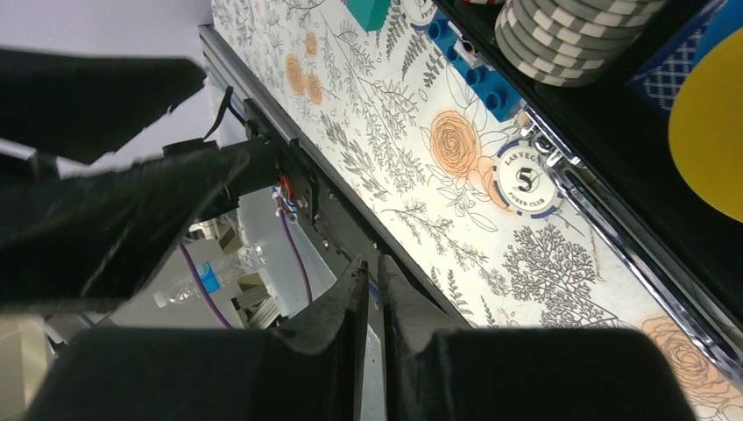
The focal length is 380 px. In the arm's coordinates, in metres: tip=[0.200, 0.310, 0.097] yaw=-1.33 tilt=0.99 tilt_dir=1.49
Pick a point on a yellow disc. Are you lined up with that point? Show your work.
Yellow disc: at (705, 124)
Where the gripper would land, going straight down: (519, 193)
Gap right in the image ~ 0.067 m
Gap up in the image ~ 0.066 m
Image right, in the arm's axes = (cos(yaw), sin(yaw)) = (cos(-1.33), sin(-1.33)) = (0.238, -0.971)
Image up, in the arm's axes = (-sin(yaw), cos(yaw)) = (0.971, 0.238)
Move = gap right * image right + gap up * image up = 0.067 * (0.238, -0.971) + 0.066 * (0.971, 0.238) = (0.080, -0.049) m
New position = tip + move = (0.200, 0.310) + (0.080, -0.049) = (0.280, 0.261) m
Distance to move = sqrt(0.080**2 + (-0.049)**2) = 0.094 m
Lined up (within 0.02 m)? 0.094 >= 0.02, so no
